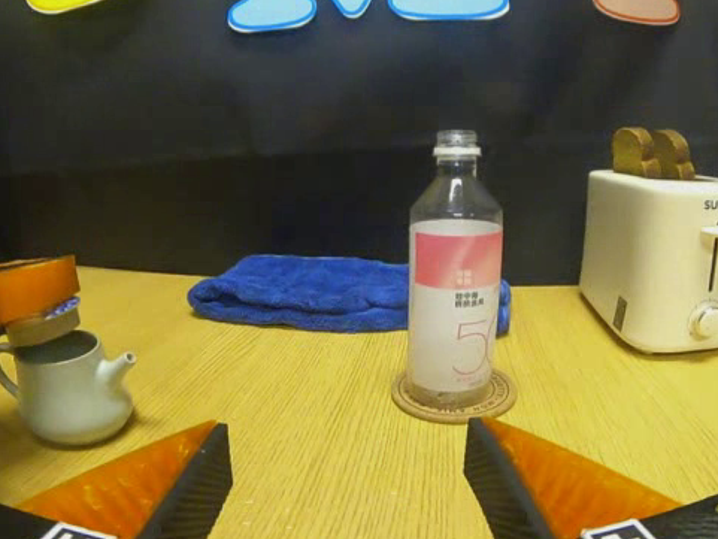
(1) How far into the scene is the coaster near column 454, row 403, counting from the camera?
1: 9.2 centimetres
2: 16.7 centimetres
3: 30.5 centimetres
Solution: 3
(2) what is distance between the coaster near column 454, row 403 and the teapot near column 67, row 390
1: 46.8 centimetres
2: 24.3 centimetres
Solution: 2
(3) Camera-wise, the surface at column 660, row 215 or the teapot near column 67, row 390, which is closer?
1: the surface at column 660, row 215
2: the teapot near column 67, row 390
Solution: 2
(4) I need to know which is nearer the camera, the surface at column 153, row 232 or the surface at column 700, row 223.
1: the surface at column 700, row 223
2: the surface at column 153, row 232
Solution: 1
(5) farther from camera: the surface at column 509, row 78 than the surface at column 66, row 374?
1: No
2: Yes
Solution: 2
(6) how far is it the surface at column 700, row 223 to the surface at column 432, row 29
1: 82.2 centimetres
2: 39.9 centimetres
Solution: 2
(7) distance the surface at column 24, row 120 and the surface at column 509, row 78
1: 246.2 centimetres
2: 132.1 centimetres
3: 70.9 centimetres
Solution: 3
